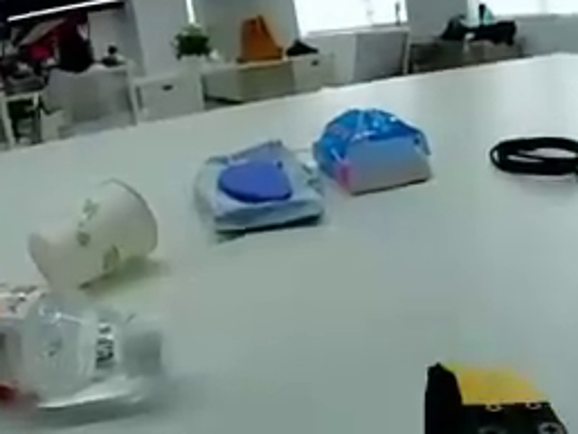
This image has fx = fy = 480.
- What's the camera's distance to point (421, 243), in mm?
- 387 millimeters.
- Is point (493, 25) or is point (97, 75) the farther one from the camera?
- Point (97, 75).
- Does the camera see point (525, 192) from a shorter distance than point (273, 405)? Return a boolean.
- False
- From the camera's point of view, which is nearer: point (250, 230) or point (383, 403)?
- Point (383, 403).
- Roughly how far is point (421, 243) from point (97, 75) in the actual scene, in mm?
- 3370 millimeters.
